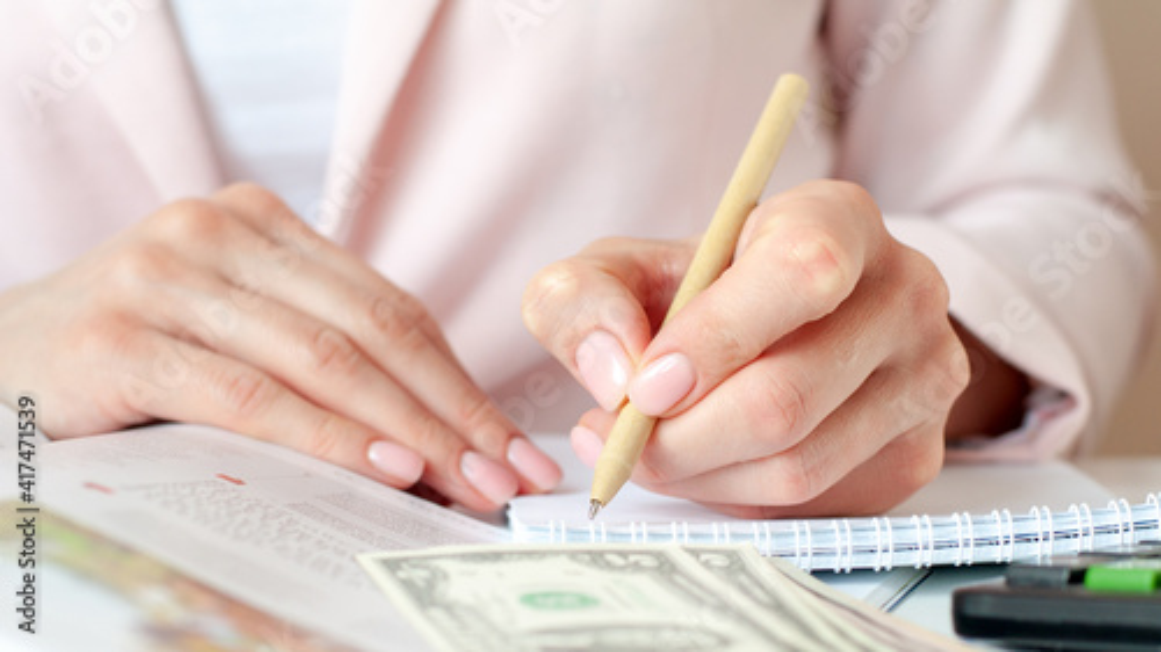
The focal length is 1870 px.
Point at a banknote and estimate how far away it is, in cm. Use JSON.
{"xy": [574, 602], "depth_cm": 36.5}
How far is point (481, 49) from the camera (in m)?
0.662
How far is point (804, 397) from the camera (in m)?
0.435
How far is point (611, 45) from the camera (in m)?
0.663
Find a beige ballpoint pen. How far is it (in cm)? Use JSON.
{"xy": [704, 270], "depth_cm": 45.5}
